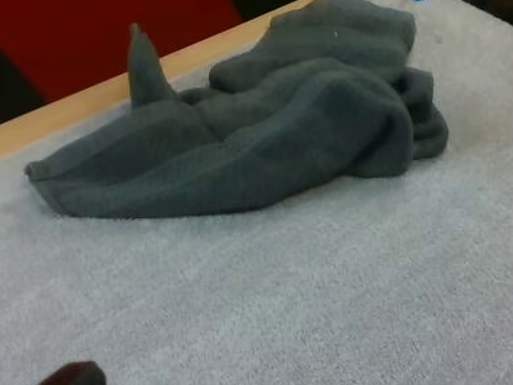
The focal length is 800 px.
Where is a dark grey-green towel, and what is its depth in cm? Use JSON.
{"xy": [323, 102], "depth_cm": 59.8}
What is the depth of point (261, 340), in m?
0.488
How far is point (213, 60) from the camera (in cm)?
70.3
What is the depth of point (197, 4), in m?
1.105
